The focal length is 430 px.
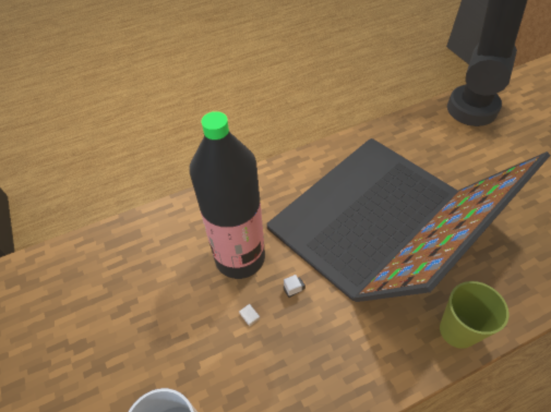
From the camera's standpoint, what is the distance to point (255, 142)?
2055 millimetres

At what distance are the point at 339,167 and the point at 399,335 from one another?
1.104 feet

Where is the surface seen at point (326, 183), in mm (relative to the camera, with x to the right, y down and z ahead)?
(97, -42, 821)

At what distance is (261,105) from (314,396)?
1.791 metres

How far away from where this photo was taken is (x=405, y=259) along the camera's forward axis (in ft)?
2.165

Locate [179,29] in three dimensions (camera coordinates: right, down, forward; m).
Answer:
(-0.589, -1.082, 2.651)

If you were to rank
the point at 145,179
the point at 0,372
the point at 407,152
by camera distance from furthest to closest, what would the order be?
the point at 145,179 → the point at 407,152 → the point at 0,372

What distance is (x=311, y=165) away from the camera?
2.843 feet

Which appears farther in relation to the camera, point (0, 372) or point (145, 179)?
point (145, 179)

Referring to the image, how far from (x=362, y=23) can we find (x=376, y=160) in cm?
207.3

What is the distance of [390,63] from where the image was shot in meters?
2.385

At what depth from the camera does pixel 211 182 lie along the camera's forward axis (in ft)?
1.735

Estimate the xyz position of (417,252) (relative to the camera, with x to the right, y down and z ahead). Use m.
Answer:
(0.213, 0.069, 0.651)

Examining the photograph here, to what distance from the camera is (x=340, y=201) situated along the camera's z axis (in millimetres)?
796

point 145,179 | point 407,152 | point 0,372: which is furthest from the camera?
point 145,179

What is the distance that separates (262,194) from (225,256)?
197mm

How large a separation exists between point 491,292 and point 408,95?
180.1 cm

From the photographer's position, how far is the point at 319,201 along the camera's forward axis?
0.797m

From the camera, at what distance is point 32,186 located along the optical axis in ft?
6.326

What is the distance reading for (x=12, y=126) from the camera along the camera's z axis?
7.121ft

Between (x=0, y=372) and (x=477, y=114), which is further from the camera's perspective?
(x=477, y=114)

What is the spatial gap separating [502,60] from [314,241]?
484mm
